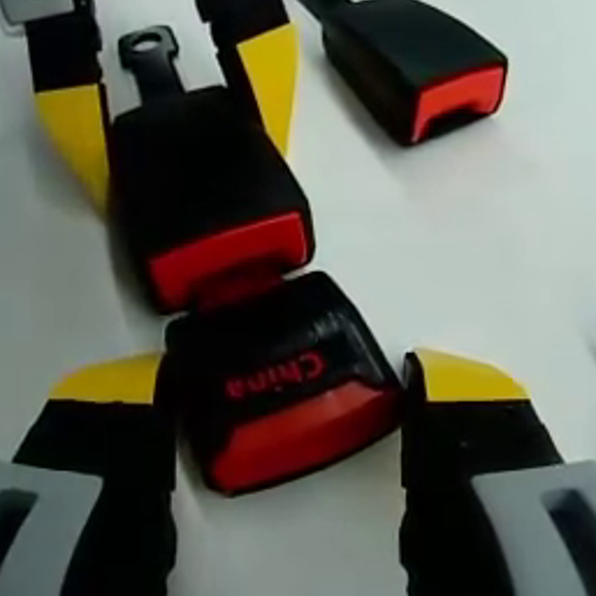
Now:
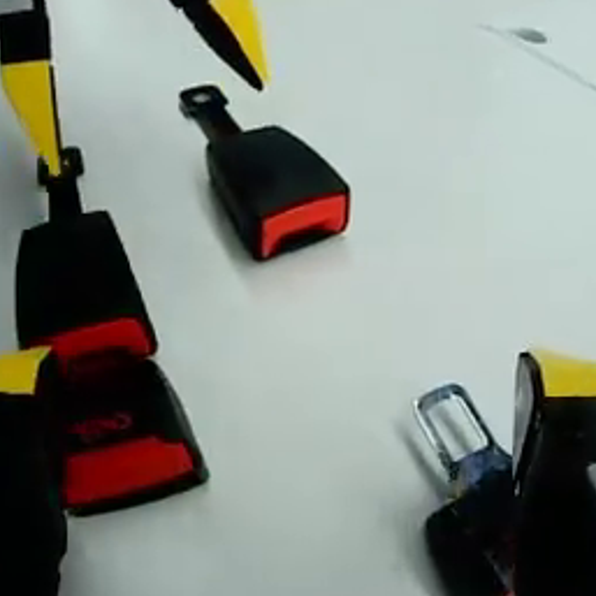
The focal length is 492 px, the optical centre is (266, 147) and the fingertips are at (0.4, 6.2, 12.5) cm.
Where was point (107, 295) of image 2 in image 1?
[248, 188]
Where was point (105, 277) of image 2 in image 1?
[238, 167]
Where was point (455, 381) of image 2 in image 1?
out of view
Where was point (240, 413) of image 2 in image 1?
[416, 326]
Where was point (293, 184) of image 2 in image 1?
[443, 54]
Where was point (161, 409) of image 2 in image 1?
[348, 339]
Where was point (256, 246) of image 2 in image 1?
[404, 128]
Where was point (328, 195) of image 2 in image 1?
[485, 67]
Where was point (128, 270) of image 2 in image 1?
[273, 150]
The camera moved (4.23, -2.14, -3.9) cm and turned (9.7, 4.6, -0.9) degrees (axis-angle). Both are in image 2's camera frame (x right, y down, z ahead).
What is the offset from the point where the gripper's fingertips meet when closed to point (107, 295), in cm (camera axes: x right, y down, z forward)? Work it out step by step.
Same point in image 1: (248, 188)
Lens distortion: too large to triangulate
Depth ≈ 17.2 cm
Right of the camera ≈ -5.9 cm
Down from the camera ≈ 5.6 cm
Offset = (right, down, depth) − fingertips = (-5.9, 5.6, 17.2) − (0.4, 6.2, 12.5) = (-6.3, -0.6, 4.7) cm
Would the fingertips close on that exact spot? no
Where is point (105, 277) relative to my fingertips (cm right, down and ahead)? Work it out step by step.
Same point in image 1: (238, 167)
Lens distortion: too large to triangulate
Depth ≈ 18.0 cm
Right of the camera ≈ -6.3 cm
Down from the camera ≈ 5.1 cm
Offset = (right, down, depth) − fingertips = (-6.3, 5.1, 18.0) − (0.4, 6.2, 12.5) = (-6.7, -1.1, 5.5) cm
Would the fingertips close on that exact spot? no
